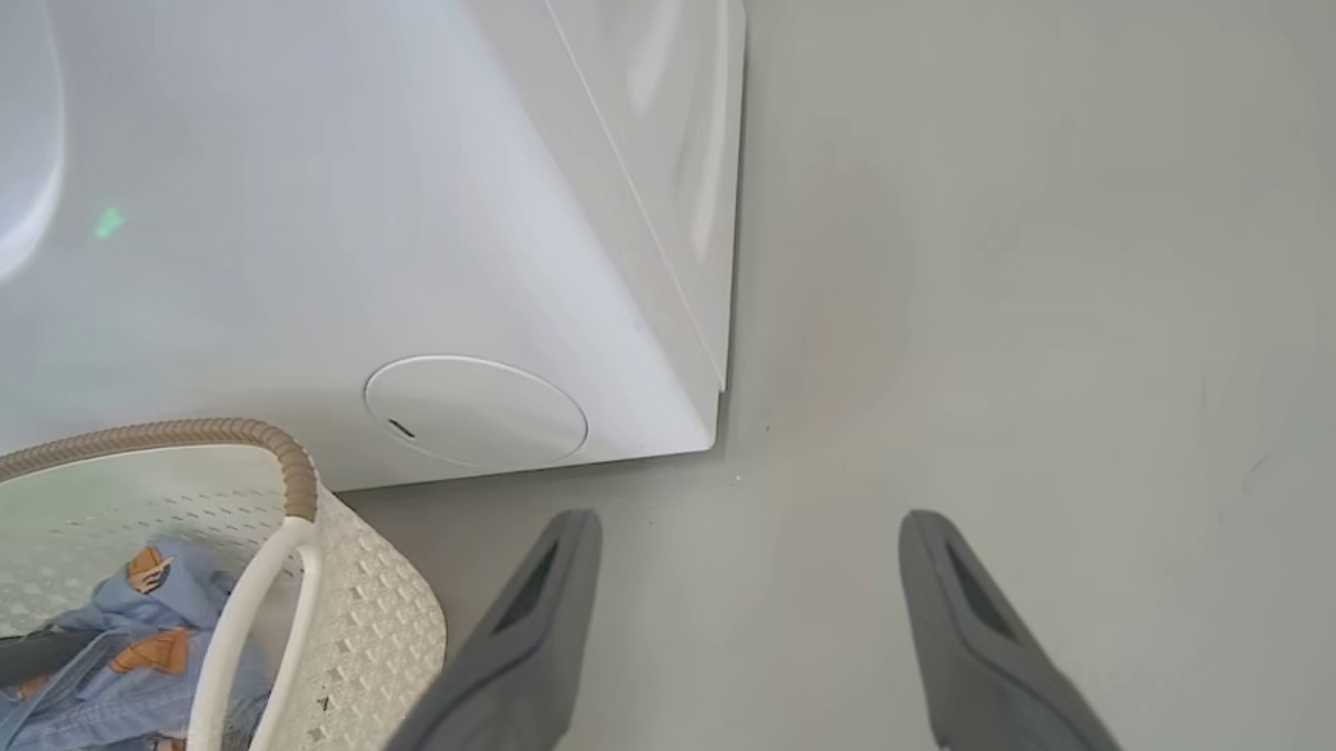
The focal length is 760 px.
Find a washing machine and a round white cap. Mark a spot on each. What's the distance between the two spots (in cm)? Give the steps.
Washing machine: at (357, 165), depth ≈ 23.8 cm
Round white cap: at (474, 408), depth ≈ 37.1 cm
Gap across the image ≈ 7.9 cm
Depth gap = 37.1 - 23.8 = 13.3 cm
Straight-line distance = sqrt(gap across the image^2 + depth gap^2) = sqrt(7.9^2 + 13.3^2) = 15.5 cm
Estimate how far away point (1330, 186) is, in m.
0.388
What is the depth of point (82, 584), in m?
0.429
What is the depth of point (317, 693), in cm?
28.6
